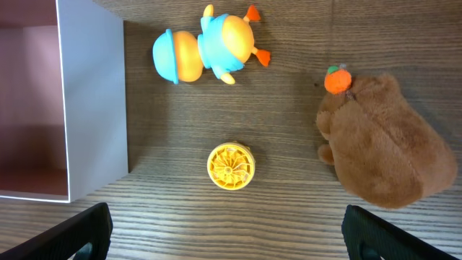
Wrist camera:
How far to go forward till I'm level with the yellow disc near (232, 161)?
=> 14.1 cm
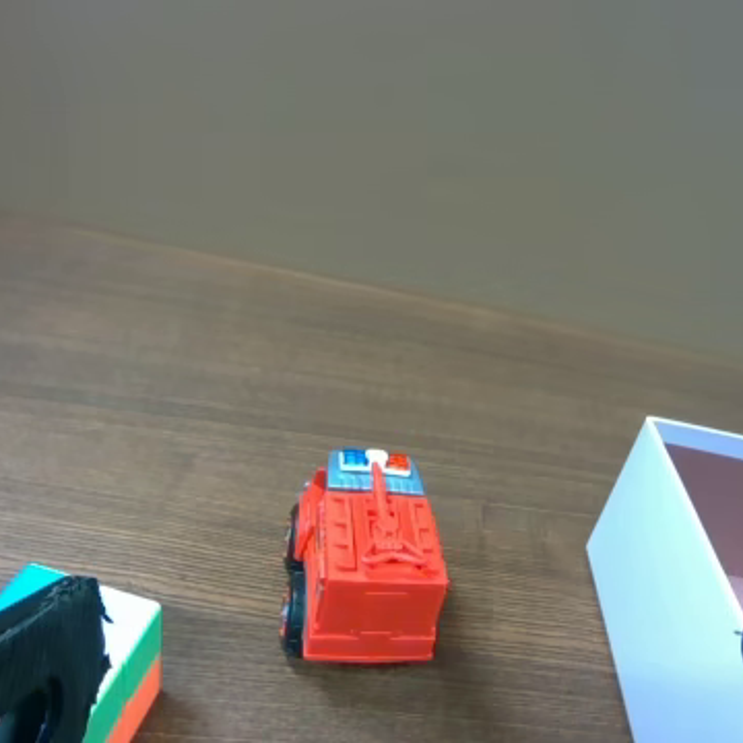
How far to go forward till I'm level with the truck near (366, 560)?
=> 11.8 cm
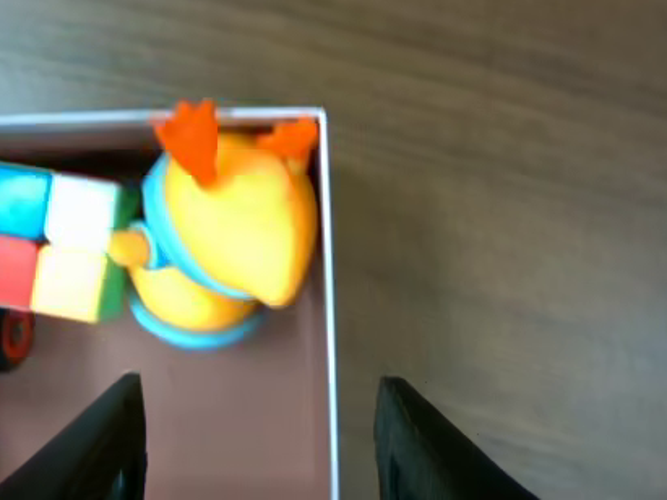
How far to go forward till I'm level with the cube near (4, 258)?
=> 8.6 cm
